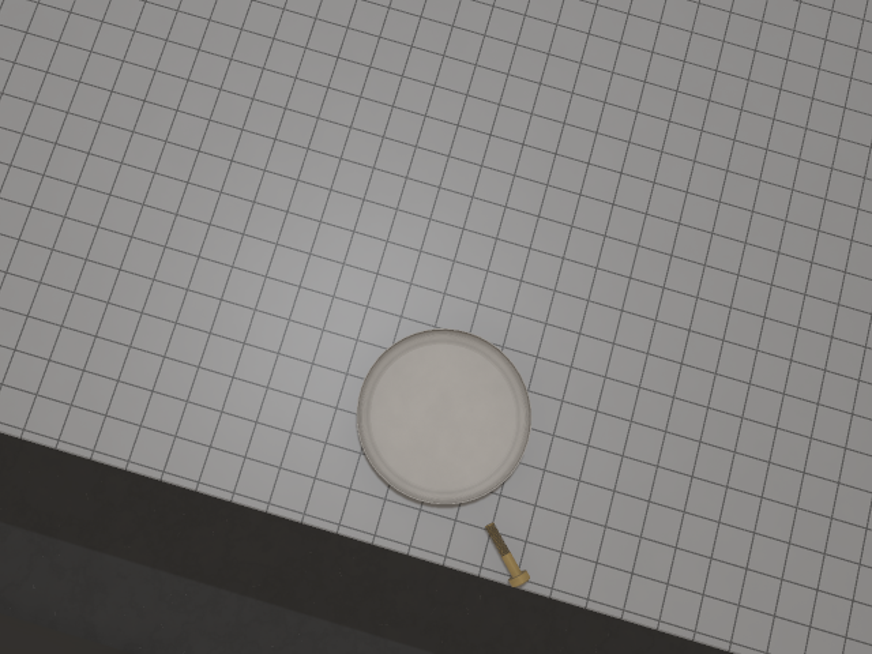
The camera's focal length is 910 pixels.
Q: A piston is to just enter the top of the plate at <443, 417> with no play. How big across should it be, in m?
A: 0.195
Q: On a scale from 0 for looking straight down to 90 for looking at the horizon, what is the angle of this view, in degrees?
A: 11
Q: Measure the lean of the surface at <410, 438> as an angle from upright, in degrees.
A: 90
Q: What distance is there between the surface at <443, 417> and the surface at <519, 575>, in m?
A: 0.191
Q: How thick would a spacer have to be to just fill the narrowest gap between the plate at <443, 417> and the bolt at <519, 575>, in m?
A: 0.031
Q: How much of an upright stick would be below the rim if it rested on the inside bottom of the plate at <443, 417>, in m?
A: 0.014
